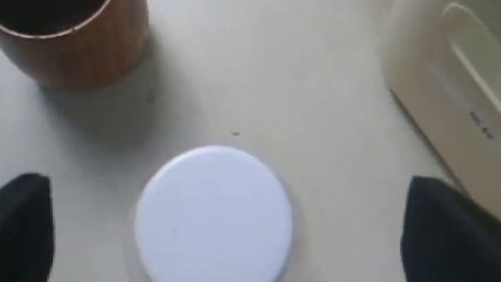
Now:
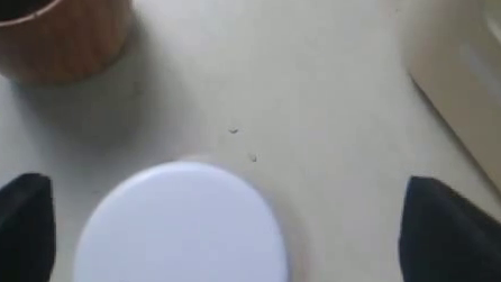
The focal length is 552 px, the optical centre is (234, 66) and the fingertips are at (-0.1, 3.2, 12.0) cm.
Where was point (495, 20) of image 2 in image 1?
[457, 44]
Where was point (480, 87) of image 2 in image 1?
[446, 98]
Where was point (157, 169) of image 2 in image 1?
[193, 152]
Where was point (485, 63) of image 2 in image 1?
[450, 78]
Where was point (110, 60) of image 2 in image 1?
[129, 68]
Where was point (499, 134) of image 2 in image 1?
[463, 138]
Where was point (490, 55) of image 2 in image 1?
[453, 72]
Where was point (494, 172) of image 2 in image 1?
[460, 171]
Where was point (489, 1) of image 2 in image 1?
[451, 29]
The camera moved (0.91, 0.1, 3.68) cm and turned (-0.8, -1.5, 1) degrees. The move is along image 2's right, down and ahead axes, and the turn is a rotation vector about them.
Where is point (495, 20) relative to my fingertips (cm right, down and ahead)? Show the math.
Same point in image 1: (457, 44)
Lens distortion: small
With the camera's turn undone = (457, 44) rotated by (0.8, 1.5, -1) degrees = (474, 32)
Shift in x = 474 − 495 = -21 px
Pixels from centre = 474 − 234 = 240 px
Depth = (focal length × move right − pixels from centre × move ahead) ÷ shift = (552 × 0.91 − 240 × 3.68) ÷ (-21) = (502.32 − 883.2) ÷ (-21) = -380.88 ÷ (-21) = 18.1 cm
Right of the camera = (x − centre x) × depth ÷ focal length = (495 − 234) × 18.1 ÷ 552 = 8.6 cm
Down from the camera = (y − centre y) × depth ÷ focal length = (20 − 66) × 18.1 ÷ 552 = -1.5 cm
From the fingertips = (right, down, depth) − fingertips = (8.6, -1.5, 18.1) − (-0.1, 3.2, 12.0) = (8.7, -4.7, 6.1) cm
Is that point where the fingertips would close? no
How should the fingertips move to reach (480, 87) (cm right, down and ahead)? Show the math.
Same point in image 1: (446, 98)
Lens distortion: small
With the camera's turn undone = (446, 98) rotated by (0.8, 1.5, -1) degrees = (463, 87)
Shift in x = 463 − 480 = -17 px
Pixels from centre = 463 − 234 = 229 px
Depth = (focal length × move right − pixels from centre × move ahead) ÷ shift = (552 × 0.91 − 229 × 3.68) ÷ (-17) = (502.32 − 842.72) ÷ (-17) = -340.4 ÷ (-17) = 20.0 cm
Right of the camera = (x − centre x) × depth ÷ focal length = (480 − 234) × 20.0 ÷ 552 = 8.9 cm
Down from the camera = (y − centre y) × depth ÷ focal length = (87 − 66) × 20.0 ÷ 552 = 0.8 cm
From the fingertips = (right, down, depth) − fingertips = (8.9, 0.8, 20.0) − (-0.1, 3.2, 12.0) = (9.0, -2.4, 8.0) cm
Is that point where the fingertips would close? no
